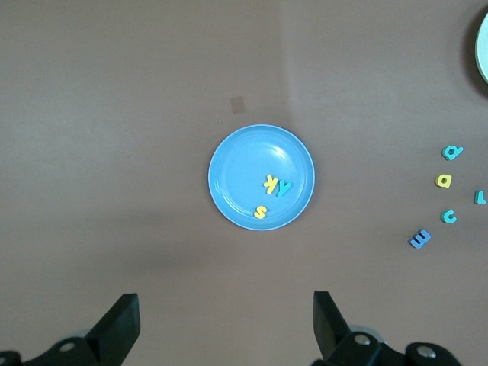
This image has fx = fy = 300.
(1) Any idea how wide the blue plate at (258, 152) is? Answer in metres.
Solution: 0.197
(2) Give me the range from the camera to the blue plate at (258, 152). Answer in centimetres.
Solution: 56.0
